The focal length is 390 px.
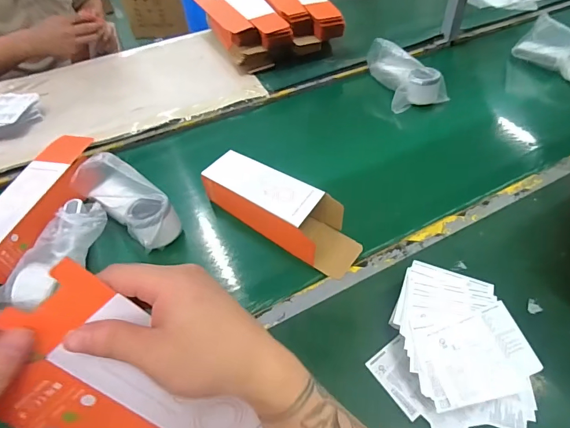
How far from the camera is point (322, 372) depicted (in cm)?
43.0

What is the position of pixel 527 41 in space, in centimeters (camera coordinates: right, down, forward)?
(52.7, -37.4, 78.6)

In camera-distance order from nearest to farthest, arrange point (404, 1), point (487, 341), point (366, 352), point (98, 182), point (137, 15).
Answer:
point (487, 341) → point (366, 352) → point (98, 182) → point (404, 1) → point (137, 15)

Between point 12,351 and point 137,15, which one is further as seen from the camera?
point 137,15

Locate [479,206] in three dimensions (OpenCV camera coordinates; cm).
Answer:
(28.7, -1.1, 54.9)

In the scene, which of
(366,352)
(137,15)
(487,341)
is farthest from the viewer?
(137,15)

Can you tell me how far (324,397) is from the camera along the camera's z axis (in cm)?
25.7

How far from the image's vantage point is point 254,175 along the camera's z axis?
551 mm

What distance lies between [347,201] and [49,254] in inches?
17.42

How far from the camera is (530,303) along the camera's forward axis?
453mm

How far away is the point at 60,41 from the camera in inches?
34.19

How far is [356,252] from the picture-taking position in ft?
1.678

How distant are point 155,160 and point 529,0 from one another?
1.032 metres

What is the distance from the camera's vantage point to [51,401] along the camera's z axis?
0.278 metres

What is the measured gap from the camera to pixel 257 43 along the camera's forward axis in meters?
0.790

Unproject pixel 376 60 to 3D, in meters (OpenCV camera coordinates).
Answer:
(0.189, -0.314, 0.766)

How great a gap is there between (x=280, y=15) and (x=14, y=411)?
0.766 m

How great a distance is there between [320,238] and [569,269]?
1.060 ft

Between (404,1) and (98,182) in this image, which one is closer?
(98,182)

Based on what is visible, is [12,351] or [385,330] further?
[385,330]

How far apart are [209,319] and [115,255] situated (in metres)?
0.401

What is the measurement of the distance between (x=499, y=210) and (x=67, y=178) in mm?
628

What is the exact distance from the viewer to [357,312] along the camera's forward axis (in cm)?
45.9
